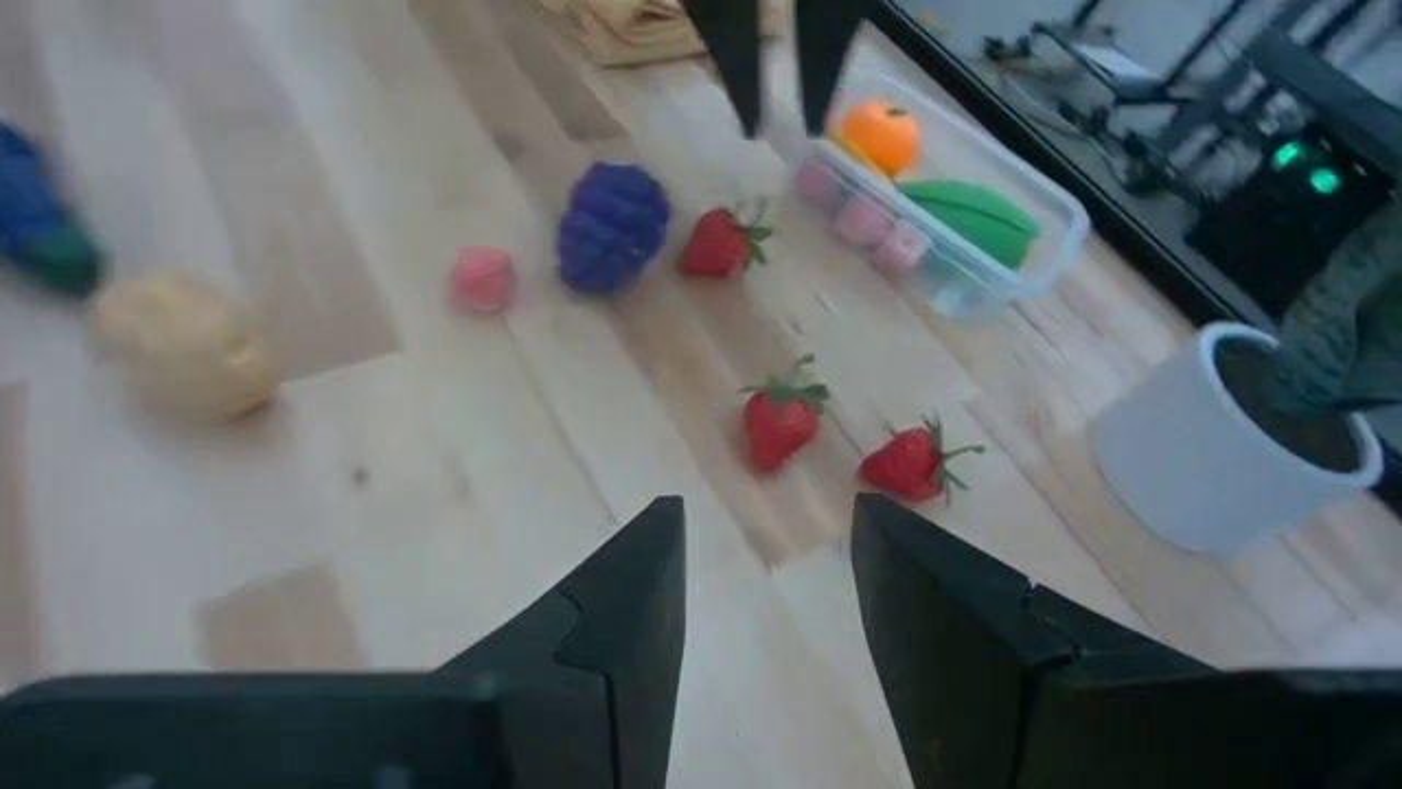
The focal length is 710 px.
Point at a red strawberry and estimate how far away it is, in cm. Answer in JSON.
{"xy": [724, 250], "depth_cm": 35.7}
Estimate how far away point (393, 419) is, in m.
0.270
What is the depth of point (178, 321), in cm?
22.5
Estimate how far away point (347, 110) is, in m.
0.363
